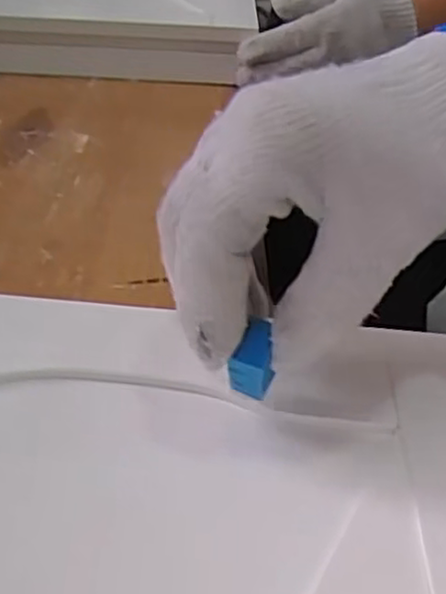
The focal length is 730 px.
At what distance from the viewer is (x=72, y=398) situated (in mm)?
286

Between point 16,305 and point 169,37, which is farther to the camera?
point 169,37

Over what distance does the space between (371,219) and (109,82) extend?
0.442m

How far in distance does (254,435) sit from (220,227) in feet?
0.300

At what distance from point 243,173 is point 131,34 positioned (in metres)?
0.425

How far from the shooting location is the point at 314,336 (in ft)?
0.802

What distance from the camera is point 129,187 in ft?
1.479

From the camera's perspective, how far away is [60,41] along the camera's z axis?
60.5 cm

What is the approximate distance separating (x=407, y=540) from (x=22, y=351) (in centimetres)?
16.4

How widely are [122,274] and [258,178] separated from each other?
16.3 cm

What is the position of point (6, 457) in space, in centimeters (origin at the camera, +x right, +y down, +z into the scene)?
(-7.7, 5.7, 26.3)

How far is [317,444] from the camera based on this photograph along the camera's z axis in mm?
279

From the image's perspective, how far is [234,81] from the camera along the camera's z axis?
62.3 centimetres

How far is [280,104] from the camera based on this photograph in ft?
0.732

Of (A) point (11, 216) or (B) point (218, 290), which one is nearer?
(B) point (218, 290)

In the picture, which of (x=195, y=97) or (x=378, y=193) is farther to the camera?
(x=195, y=97)

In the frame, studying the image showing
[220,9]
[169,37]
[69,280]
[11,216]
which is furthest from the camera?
[220,9]

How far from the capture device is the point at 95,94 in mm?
593

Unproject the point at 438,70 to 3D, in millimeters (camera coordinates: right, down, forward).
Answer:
(71, -75, 239)

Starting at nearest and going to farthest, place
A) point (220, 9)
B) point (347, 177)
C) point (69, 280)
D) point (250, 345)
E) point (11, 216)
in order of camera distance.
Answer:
point (347, 177)
point (250, 345)
point (69, 280)
point (11, 216)
point (220, 9)

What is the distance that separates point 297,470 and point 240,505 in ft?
0.085

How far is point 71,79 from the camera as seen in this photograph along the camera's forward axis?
1.985 feet

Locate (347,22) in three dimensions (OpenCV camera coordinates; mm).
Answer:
(102, -225, 588)
